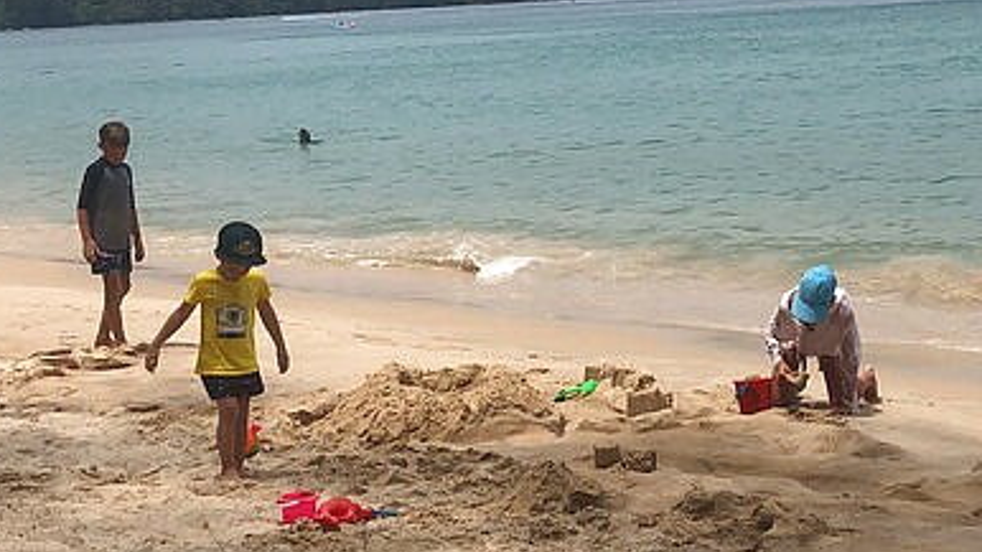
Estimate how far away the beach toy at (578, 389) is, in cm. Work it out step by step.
Opposite edges: (552, 399), (599, 383)
Actual size ~ 26.5 cm
Size in pixels = sqrt((599 - 552)**2 + (399 - 383)**2) = 50 px
Focal length ~ 1480 px
Depth = focal length * actual size / size in pixels = 1480 * 26.5 / 50 = 784.4 cm
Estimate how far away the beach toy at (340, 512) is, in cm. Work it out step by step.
Opposite edges: (314, 521), (373, 507)
Actual size ~ 24.0 cm
Size in pixels = sqrt((373 - 314)**2 + (521 - 507)**2) = 61 px
Depth = focal length * actual size / size in pixels = 1480 * 24.0 / 61 = 582.3 cm
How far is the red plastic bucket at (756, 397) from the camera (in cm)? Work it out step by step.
Opposite edges: (734, 395), (774, 395)
Actual size ~ 20.4 cm
Size in pixels = 774 - 734 = 40 px
Depth = focal length * actual size / size in pixels = 1480 * 20.4 / 40 = 754.8 cm
